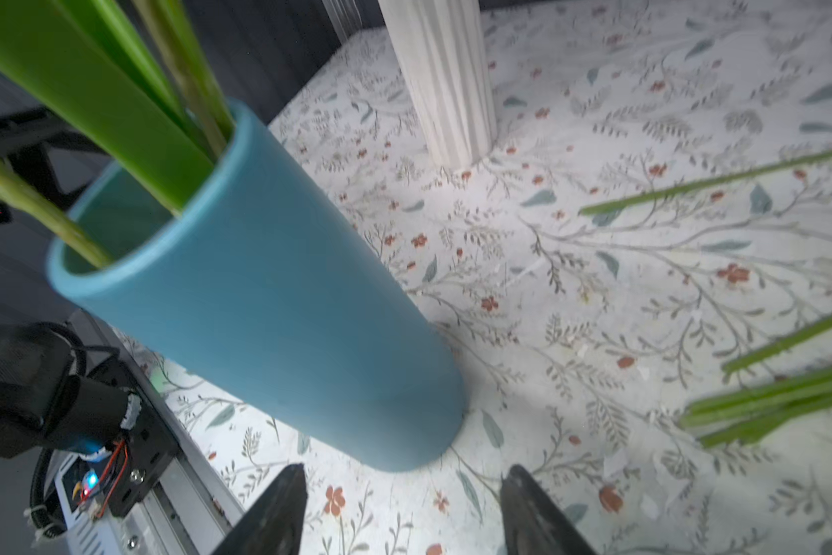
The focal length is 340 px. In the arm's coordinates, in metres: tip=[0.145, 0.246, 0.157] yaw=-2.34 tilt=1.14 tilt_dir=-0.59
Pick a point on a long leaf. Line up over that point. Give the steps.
Long leaf: at (24, 36)
Where the gripper would land: (489, 523)
Offset right in the image ≈ -0.034 m
Offset up in the image ≈ 0.058 m
Image right, in the arm's axes = (cos(yaw), sin(yaw)) = (cos(-2.34), sin(-2.34)) = (-0.696, -0.718)
Image up, in the arm's axes = (-sin(yaw), cos(yaw)) = (0.718, -0.696)
Move = offset right × image right + offset up × image up = -0.034 × (-0.696, -0.718) + 0.058 × (0.718, -0.696) = (0.065, -0.016) m
New position = tip + move = (0.145, 0.246) + (0.065, -0.016) = (0.210, 0.230) m
Distance to move = √(0.065² + (-0.016)²) = 0.067 m
Lined up already (within 0.02 m)? 0.067 ≥ 0.02, so no
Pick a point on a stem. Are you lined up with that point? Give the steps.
Stem: at (623, 205)
Where the gripper would land: (489, 523)
Offset right in the image ≈ 0.148 m
Offset up in the image ≈ 0.208 m
Image right, in the arm's axes = (cos(yaw), sin(yaw)) = (cos(-2.34), sin(-2.34)) = (-0.696, -0.718)
Image up, in the arm's axes = (-sin(yaw), cos(yaw)) = (0.718, -0.696)
Move = offset right × image right + offset up × image up = 0.148 × (-0.696, -0.718) + 0.208 × (0.718, -0.696) = (0.046, -0.251) m
New position = tip + move = (0.145, 0.246) + (0.046, -0.251) = (0.191, -0.005) m
Distance to move = √(0.046² + (-0.251)²) = 0.255 m
Lined up (within 0.02 m)? 0.255 ≥ 0.02, so no
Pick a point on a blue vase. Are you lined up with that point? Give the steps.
Blue vase: at (250, 288)
Where the gripper would land: (489, 523)
Offset right in the image ≈ -0.026 m
Offset up in the image ≈ 0.041 m
Image right, in the arm's axes = (cos(yaw), sin(yaw)) = (cos(-2.34), sin(-2.34)) = (-0.696, -0.718)
Image up, in the arm's axes = (-sin(yaw), cos(yaw)) = (0.718, -0.696)
Move = offset right × image right + offset up × image up = -0.026 × (-0.696, -0.718) + 0.041 × (0.718, -0.696) = (0.048, -0.010) m
New position = tip + move = (0.145, 0.246) + (0.048, -0.010) = (0.193, 0.236) m
Distance to move = √(0.048² + (-0.010)²) = 0.049 m
Lined up (within 0.02 m)? 0.049 ≥ 0.02, so no
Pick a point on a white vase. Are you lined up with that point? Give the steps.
White vase: at (436, 34)
Where the gripper would land: (489, 523)
Offset right in the image ≈ 0.031 m (measured in the arm's xy plane; from this camera angle, the point appears left of the landing spot)
Offset up in the image ≈ 0.311 m
Image right, in the arm's axes = (cos(yaw), sin(yaw)) = (cos(-2.34), sin(-2.34)) = (-0.696, -0.718)
Image up, in the arm's axes = (-sin(yaw), cos(yaw)) = (0.718, -0.696)
Move = offset right × image right + offset up × image up = 0.031 × (-0.696, -0.718) + 0.311 × (0.718, -0.696) = (0.202, -0.239) m
New position = tip + move = (0.145, 0.246) + (0.202, -0.239) = (0.347, 0.007) m
Distance to move = √(0.202² + (-0.239)²) = 0.313 m
Lined up (within 0.02 m)? 0.313 ≥ 0.02, so no
